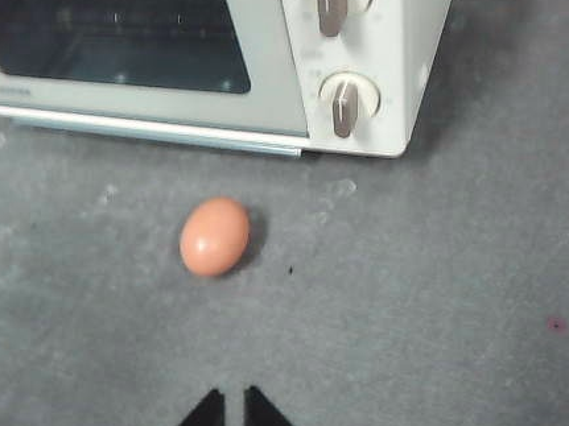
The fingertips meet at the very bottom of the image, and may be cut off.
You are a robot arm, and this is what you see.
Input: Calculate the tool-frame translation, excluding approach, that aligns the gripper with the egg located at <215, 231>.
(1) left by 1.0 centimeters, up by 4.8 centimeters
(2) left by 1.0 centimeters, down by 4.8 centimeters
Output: 2
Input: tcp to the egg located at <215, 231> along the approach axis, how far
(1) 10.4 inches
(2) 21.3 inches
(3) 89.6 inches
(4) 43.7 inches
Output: 1
